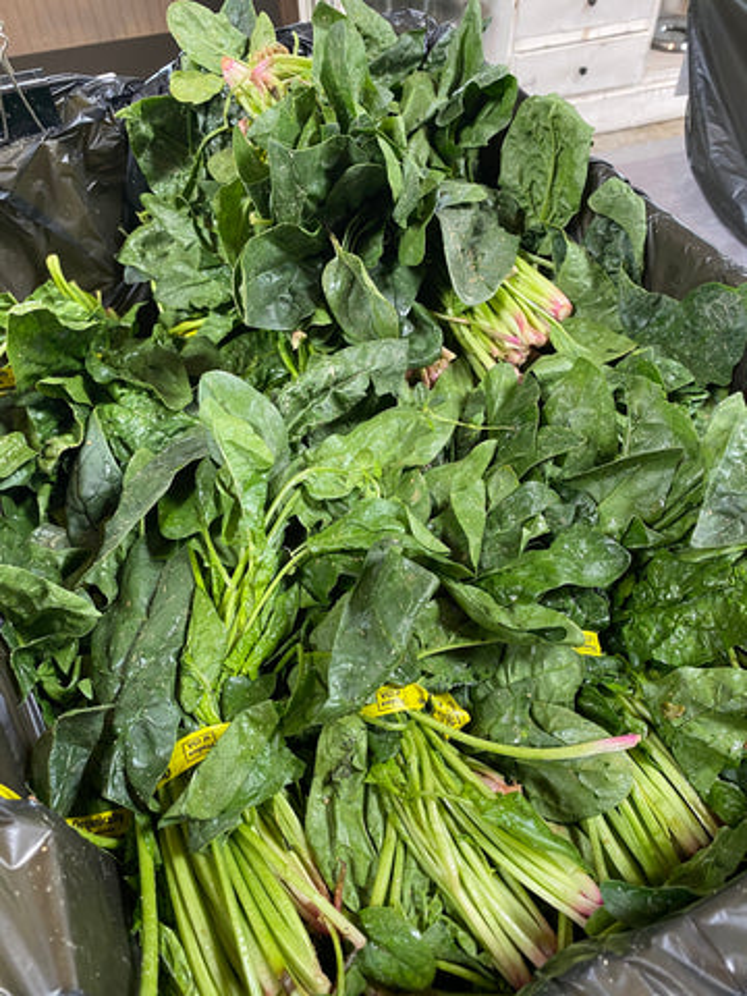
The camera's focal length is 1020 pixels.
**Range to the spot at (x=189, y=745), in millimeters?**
515 mm.

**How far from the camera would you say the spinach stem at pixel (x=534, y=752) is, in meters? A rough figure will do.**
0.52 m.

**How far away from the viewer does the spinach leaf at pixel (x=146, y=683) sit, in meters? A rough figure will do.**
0.52 m.

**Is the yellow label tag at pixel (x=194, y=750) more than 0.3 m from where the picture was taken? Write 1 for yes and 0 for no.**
1

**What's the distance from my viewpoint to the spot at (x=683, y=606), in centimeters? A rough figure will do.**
56 cm.

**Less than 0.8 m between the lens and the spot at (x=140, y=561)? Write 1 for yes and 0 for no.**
1

